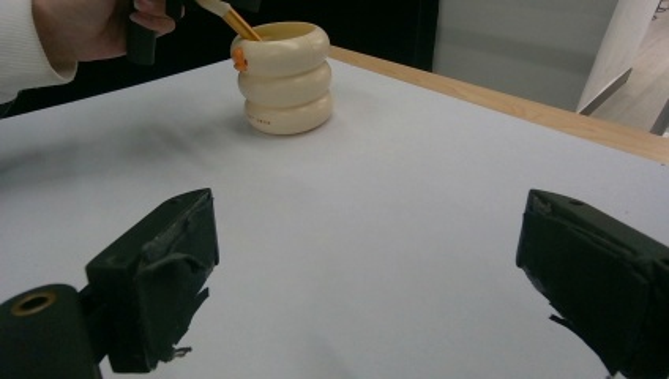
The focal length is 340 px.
Seen from the camera, which is farther off, the surface at (237,245) or the surface at (294,310)? -> the surface at (237,245)
Seen from the camera, which is farther off, the surface at (177,139) or the surface at (234,285)? -> the surface at (177,139)
Seen from the camera, which is farther off, the surface at (287,215) or the surface at (461,324)? -> the surface at (287,215)
i need the depth for the surface at (434,198) -> 283 mm
